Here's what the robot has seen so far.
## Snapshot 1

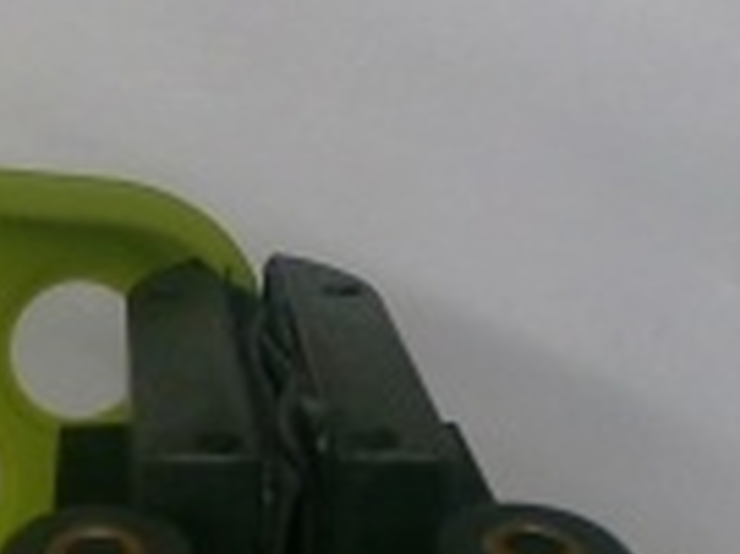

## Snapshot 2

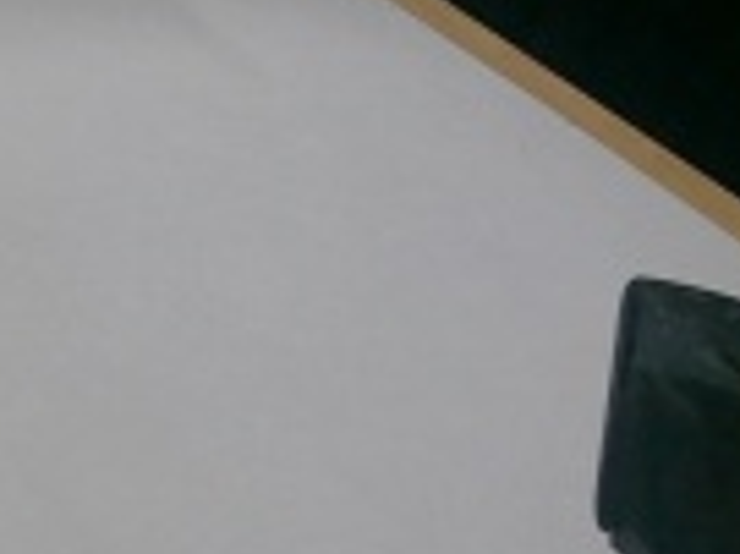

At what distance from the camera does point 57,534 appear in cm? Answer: around 22 cm
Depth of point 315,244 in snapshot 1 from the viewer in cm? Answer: around 17 cm
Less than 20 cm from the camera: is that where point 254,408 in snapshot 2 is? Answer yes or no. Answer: no
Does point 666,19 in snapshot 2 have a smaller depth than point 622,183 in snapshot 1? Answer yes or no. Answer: no
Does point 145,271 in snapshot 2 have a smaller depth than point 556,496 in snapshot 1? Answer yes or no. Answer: no
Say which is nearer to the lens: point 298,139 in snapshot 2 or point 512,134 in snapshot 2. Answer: point 298,139 in snapshot 2
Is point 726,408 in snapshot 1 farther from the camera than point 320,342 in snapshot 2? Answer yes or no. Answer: no
